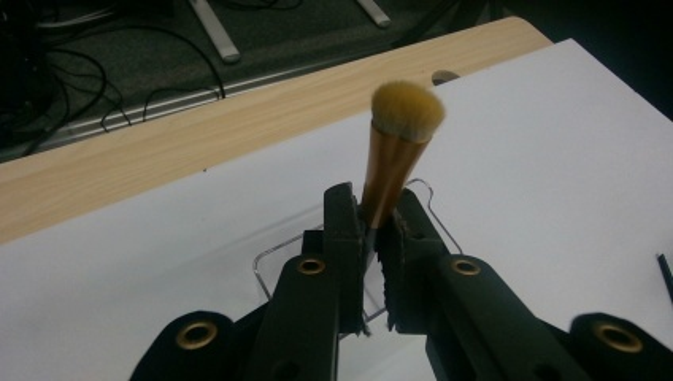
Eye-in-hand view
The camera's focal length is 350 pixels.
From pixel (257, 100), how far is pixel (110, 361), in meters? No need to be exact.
about 0.29 meters
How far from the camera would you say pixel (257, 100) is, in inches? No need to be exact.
about 16 inches
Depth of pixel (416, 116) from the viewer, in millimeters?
about 65 millimeters
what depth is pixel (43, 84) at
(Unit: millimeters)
about 1044 millimeters
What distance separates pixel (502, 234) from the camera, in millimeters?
about 347 millimeters
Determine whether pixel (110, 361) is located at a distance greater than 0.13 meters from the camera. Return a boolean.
true
